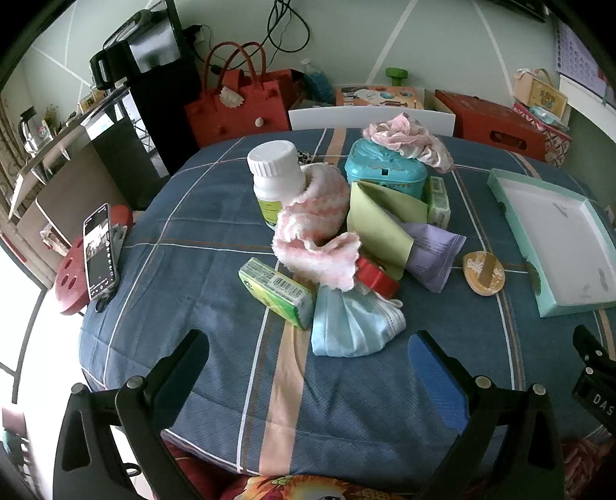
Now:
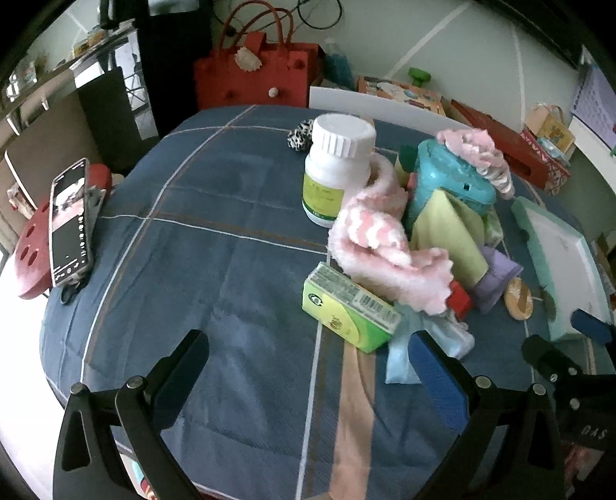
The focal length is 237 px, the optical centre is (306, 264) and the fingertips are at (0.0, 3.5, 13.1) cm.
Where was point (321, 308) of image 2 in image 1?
[254, 291]
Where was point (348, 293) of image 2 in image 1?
[266, 277]
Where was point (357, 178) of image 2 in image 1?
[291, 189]
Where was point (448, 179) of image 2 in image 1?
[365, 169]
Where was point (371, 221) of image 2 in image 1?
[288, 221]
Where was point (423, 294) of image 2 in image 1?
[332, 273]
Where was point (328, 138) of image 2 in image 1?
[254, 165]
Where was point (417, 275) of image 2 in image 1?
[325, 258]
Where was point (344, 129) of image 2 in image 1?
[266, 154]
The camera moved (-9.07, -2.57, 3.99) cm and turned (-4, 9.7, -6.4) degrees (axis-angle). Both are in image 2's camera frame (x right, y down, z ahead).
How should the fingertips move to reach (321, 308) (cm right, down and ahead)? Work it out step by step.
Match in image 1: (254, 291)
Lens distortion: small
Corrected for the turn = (254, 291) rotated by (4, -9.7, 6.4) degrees = (208, 267)
Parallax in x = 208 − 321 = -113 px
Pixels from centre = 208 − 306 = -98 px
Depth = (focal length × move right − pixels from centre × move ahead) ÷ parallax = (237 × (-9.07) − (-98) × 3.99) ÷ (-113) = (-2149.59 − (-391.02)) ÷ (-113) = -1758.57 ÷ (-113) = 15.6 cm
Right of the camera = (x − centre x) × depth ÷ focal length = (321 − 306) × 15.6 ÷ 237 = 1.0 cm
Down from the camera = (y − centre y) × depth ÷ focal length = (308 − 264) × 15.6 ÷ 237 = 2.9 cm
Offset = (right, down, depth) − fingertips = (1.0, 2.9, 15.6) − (0.0, 3.5, 13.1) = (1.0, -0.6, 2.5) cm
Would closing now pinch that exact spot? no
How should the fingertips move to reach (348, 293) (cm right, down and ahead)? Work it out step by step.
Match in image 1: (266, 277)
Lens distortion: small
Corrected for the turn = (266, 277) rotated by (4, -9.7, 6.4) degrees = (223, 254)
Parallax in x = 223 − 348 = -125 px
Pixels from centre = 223 − 306 = -83 px
Depth = (focal length × move right − pixels from centre × move ahead) ÷ parallax = (237 × (-9.07) − (-83) × 3.99) ÷ (-125) = (-2149.59 − (-331.17)) ÷ (-125) = -1818.42 ÷ (-125) = 14.5 cm
Right of the camera = (x − centre x) × depth ÷ focal length = (348 − 306) × 14.5 ÷ 237 = 2.6 cm
Down from the camera = (y − centre y) × depth ÷ focal length = (293 − 264) × 14.5 ÷ 237 = 1.8 cm
Offset = (right, down, depth) − fingertips = (2.6, 1.8, 14.5) − (0.0, 3.5, 13.1) = (2.6, -1.7, 1.4) cm
Would closing now pinch that exact spot? no
